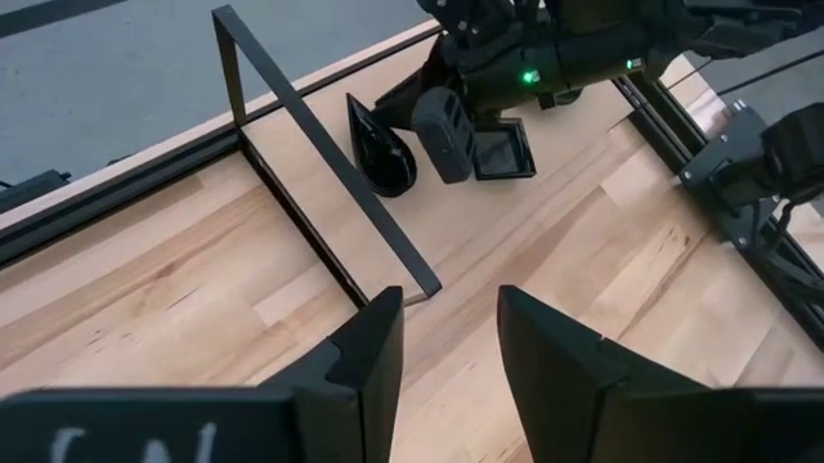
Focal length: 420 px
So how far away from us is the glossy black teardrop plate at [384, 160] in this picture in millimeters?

364 mm.

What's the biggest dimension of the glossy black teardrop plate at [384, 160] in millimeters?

86 mm.

